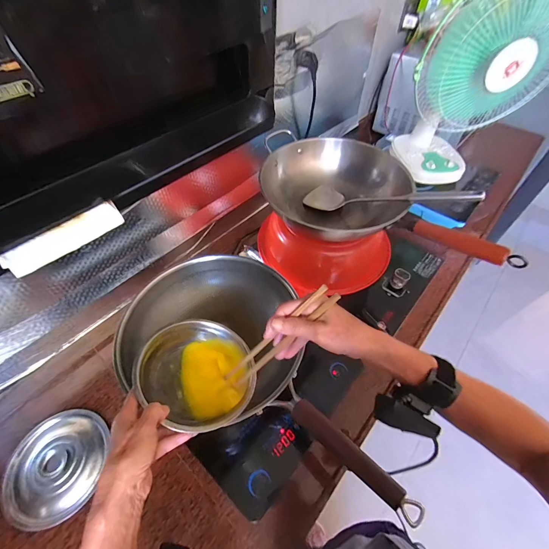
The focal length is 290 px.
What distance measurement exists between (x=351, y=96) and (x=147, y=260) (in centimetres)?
101.1

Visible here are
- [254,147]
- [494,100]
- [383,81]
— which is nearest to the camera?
[494,100]

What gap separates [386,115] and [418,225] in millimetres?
784

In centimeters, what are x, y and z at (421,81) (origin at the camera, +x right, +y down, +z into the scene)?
(35.2, -46.2, 68.5)

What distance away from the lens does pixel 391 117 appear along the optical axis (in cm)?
111.5

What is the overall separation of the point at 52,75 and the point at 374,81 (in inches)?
39.87

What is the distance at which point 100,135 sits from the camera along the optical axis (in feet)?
2.421

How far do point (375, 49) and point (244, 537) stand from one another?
53.25 inches

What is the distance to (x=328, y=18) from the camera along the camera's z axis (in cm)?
72.2

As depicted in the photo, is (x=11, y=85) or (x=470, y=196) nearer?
(x=11, y=85)

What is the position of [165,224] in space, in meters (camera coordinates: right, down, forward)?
(-0.260, -0.121, 0.682)

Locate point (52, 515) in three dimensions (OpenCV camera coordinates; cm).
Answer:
(-35.9, 38.9, 46.1)

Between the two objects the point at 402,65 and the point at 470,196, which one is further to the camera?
the point at 402,65

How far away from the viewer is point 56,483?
1.564ft

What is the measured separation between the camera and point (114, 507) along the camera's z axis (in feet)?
0.823

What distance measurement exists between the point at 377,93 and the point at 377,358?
1.184 m

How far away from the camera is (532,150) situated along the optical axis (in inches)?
47.13

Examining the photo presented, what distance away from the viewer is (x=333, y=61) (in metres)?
1.081

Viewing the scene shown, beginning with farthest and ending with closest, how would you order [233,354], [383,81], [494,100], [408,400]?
[383,81], [494,100], [233,354], [408,400]

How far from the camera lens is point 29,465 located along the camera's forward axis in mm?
475

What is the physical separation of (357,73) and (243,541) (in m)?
1.344

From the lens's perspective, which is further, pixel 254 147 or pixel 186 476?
pixel 254 147

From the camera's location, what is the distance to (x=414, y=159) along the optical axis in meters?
0.922
